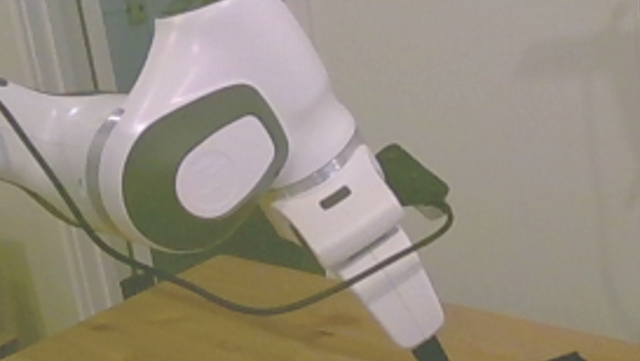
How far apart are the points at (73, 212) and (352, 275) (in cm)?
18.6
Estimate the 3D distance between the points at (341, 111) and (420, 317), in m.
0.15
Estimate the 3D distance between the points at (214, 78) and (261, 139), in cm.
4.6
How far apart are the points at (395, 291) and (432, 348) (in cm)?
9.5
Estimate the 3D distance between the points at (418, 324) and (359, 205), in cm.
8.7
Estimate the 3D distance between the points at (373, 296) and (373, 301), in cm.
0.3
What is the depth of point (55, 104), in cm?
60.8
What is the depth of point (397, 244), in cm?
58.6
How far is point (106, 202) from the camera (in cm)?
54.1
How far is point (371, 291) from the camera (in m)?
0.58
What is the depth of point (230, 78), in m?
0.56
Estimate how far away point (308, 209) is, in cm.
59.9
